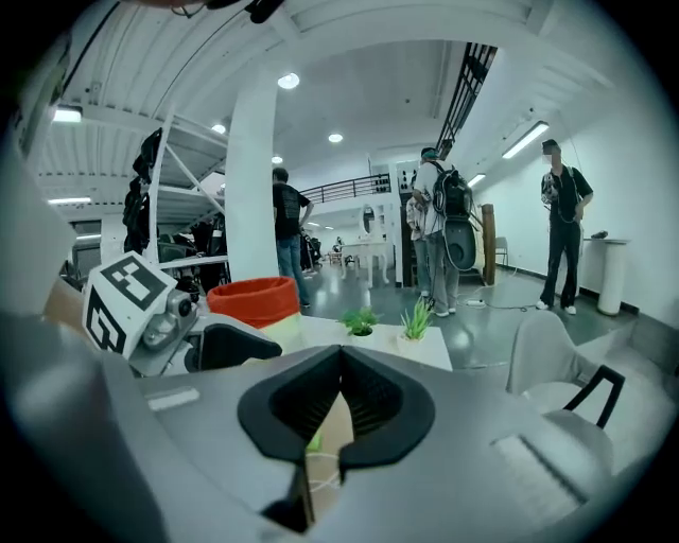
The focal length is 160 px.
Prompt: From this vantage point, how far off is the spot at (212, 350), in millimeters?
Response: 142 mm.

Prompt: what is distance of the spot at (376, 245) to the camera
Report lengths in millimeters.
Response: 2650 mm.

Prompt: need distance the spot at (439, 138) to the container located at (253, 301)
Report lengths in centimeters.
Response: 560.8 cm.

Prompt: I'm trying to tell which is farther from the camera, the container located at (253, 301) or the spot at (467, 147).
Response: The spot at (467, 147).

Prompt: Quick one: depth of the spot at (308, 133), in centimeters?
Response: 480.1 cm.

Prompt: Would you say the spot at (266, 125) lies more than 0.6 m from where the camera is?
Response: Yes.

